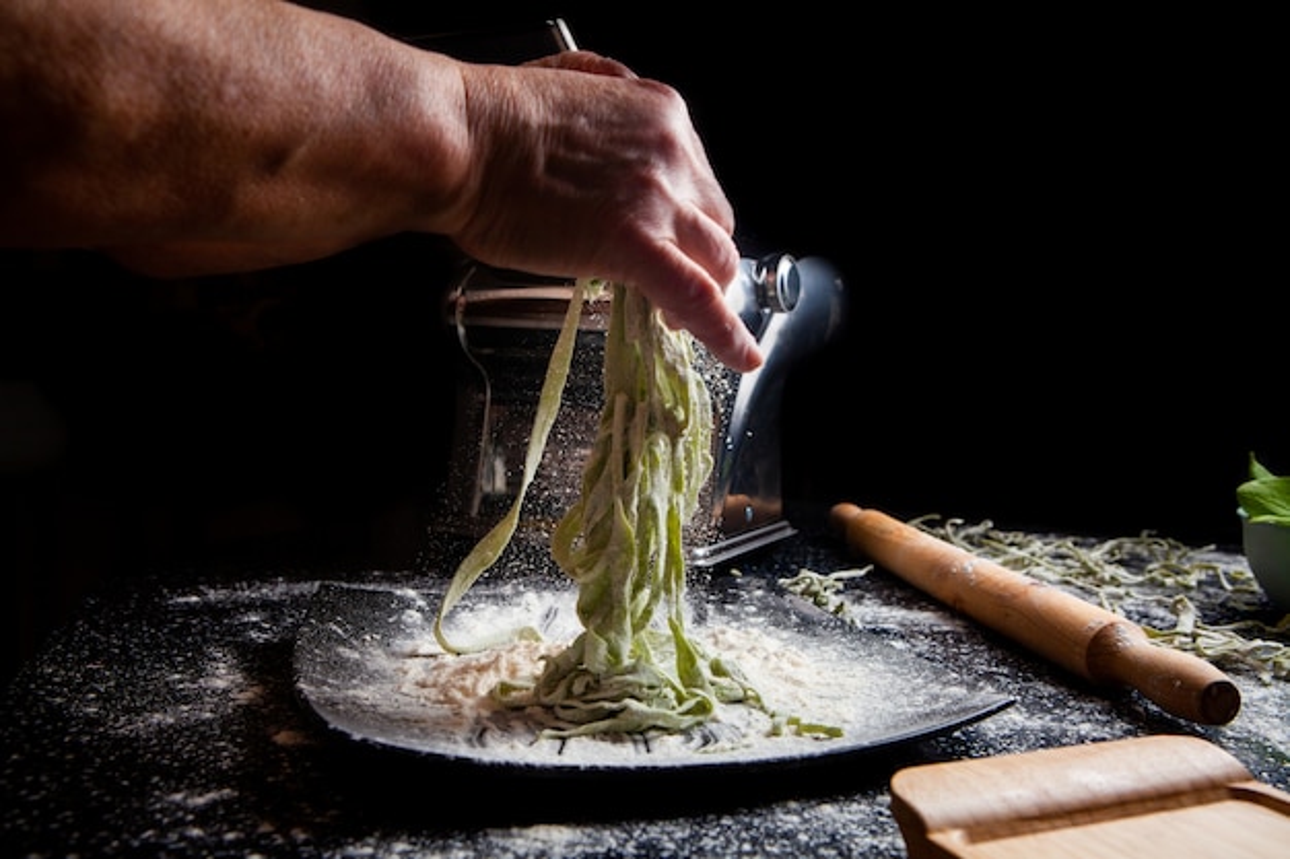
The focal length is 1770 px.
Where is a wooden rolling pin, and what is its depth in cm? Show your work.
Position in the image: (1043, 619)
Endpoints: (829, 516), (1237, 709)
Size in pixels = √((1237 − 829)² + (709 − 516)²) = 451 px
Actual size ≈ 23.5 cm
Distance = focal length × actual size ÷ size in pixels = 1770 × 23.5 ÷ 451 = 92.2 cm
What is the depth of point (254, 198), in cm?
69.8
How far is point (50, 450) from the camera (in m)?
1.358
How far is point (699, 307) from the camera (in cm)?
76.2
